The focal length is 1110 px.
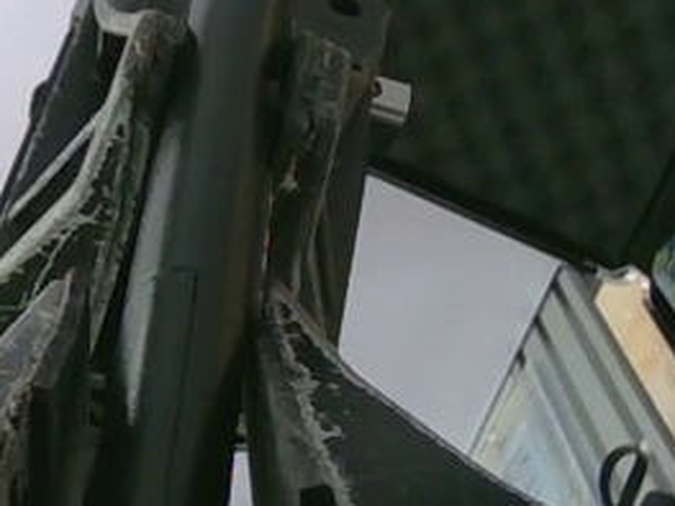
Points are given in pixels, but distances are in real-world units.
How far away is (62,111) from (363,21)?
0.067 metres

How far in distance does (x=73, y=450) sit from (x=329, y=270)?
3.25 inches

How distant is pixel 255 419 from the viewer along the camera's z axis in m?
0.118

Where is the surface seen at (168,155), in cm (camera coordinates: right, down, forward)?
(-2.1, -1.2, 13.3)

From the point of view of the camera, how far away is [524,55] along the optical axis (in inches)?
23.20

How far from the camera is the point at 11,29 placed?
26.16 inches

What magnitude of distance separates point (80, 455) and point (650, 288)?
0.507 metres

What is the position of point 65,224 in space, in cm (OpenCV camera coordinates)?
(-3.8, -0.4, 15.1)

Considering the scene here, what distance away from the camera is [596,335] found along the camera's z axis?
0.717 metres

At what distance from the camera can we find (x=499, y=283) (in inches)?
31.13

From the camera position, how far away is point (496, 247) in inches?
30.57

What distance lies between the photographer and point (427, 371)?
819mm

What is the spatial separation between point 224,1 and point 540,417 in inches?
25.15

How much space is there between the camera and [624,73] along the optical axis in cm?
58.1

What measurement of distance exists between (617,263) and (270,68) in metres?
0.500

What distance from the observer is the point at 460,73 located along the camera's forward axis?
60.1 centimetres

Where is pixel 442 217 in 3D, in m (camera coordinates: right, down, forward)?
(0.068, -0.025, 0.760)
